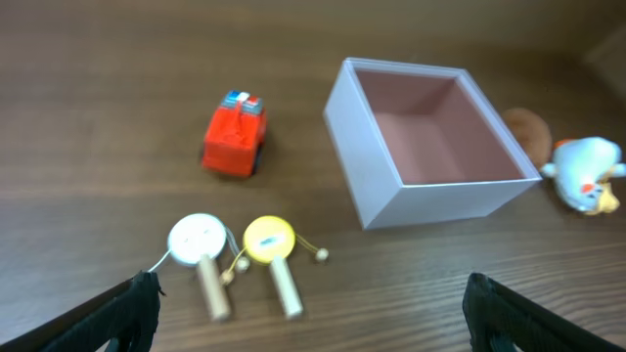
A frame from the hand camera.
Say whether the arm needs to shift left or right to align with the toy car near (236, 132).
Confirmed: left.

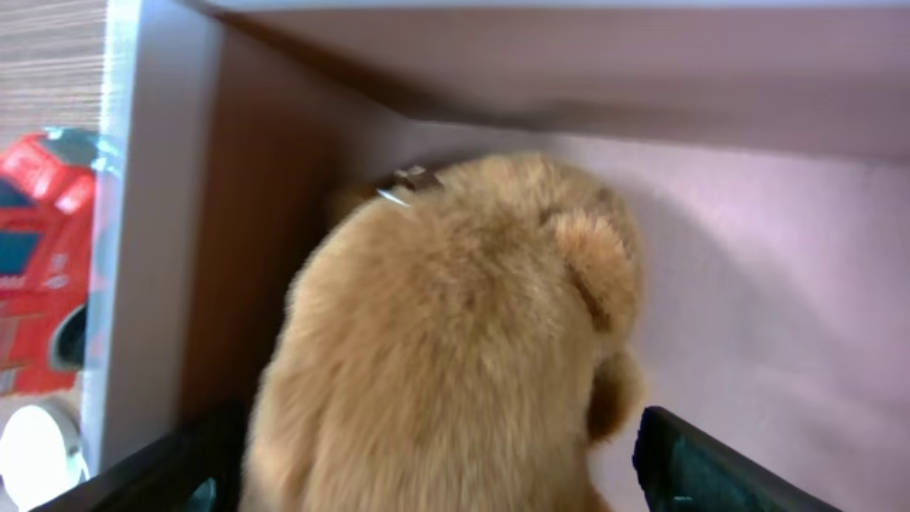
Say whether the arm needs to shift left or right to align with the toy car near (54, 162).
Confirmed: left.

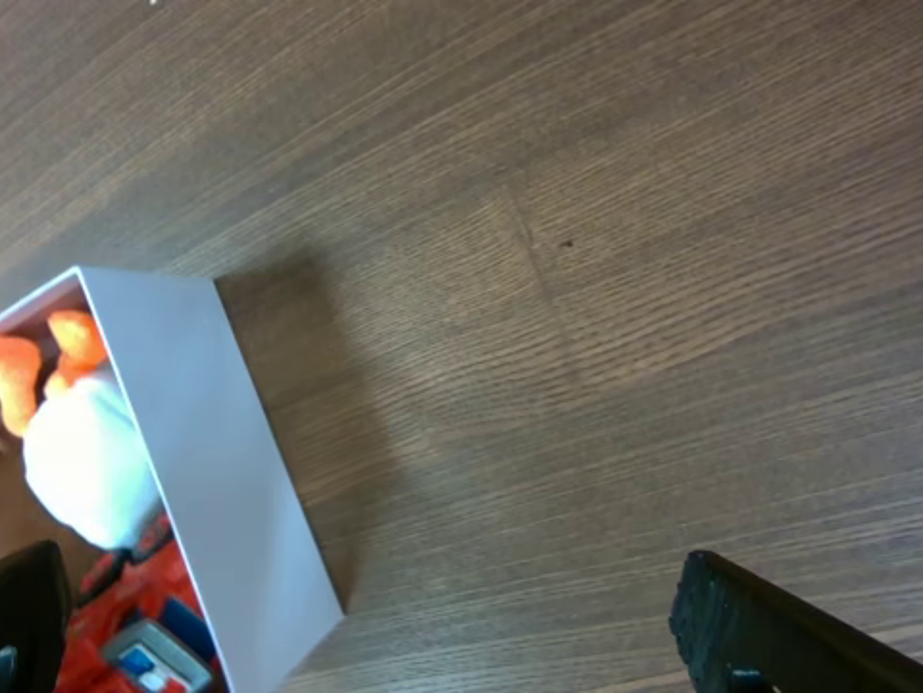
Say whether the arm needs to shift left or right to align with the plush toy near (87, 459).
Confirmed: left.

